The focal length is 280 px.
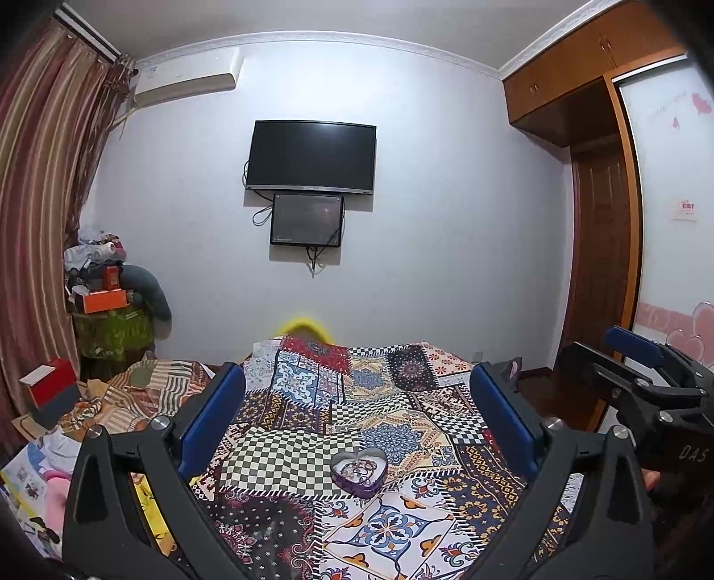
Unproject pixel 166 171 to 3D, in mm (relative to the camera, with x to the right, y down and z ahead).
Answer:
(-1247, -760, 1349)

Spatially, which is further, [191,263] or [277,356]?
[191,263]

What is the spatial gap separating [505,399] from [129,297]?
5.582ft

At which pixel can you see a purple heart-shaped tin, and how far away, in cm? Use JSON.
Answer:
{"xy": [358, 472], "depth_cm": 38.5}

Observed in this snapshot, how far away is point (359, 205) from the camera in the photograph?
5.127 ft

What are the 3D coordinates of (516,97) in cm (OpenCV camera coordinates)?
(120.0, -144.4, 144.0)

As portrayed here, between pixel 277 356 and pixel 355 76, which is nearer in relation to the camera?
pixel 277 356

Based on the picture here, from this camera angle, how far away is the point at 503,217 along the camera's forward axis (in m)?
1.699

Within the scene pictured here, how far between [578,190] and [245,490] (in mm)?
2644

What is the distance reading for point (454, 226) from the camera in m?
1.660

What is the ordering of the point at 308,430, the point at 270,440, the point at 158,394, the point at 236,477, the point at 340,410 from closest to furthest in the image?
the point at 236,477
the point at 270,440
the point at 308,430
the point at 340,410
the point at 158,394

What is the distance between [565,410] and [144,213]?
10.645ft

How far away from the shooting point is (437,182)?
1603 mm

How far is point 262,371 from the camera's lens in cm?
73.0

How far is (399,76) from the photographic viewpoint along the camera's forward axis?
57.22 inches

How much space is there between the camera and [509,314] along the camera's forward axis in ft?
5.975

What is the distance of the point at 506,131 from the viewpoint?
5.286ft

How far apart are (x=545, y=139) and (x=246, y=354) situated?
9.329ft
